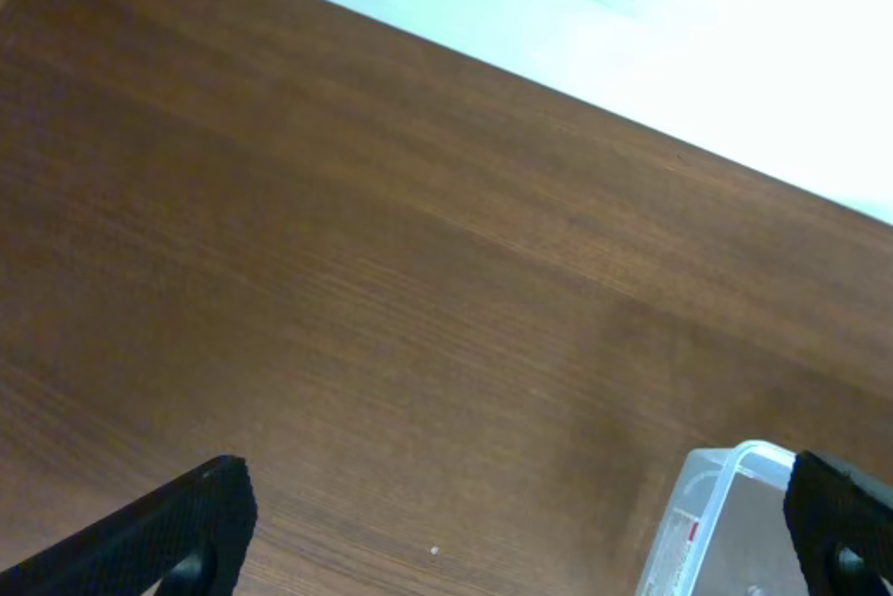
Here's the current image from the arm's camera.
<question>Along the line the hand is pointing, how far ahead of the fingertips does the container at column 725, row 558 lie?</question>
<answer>Still 8.7 inches.</answer>
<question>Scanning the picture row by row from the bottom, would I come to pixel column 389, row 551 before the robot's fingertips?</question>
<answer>Yes.</answer>
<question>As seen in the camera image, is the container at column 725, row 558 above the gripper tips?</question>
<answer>No.</answer>
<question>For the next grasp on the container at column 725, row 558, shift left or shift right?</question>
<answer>Looks like right.</answer>
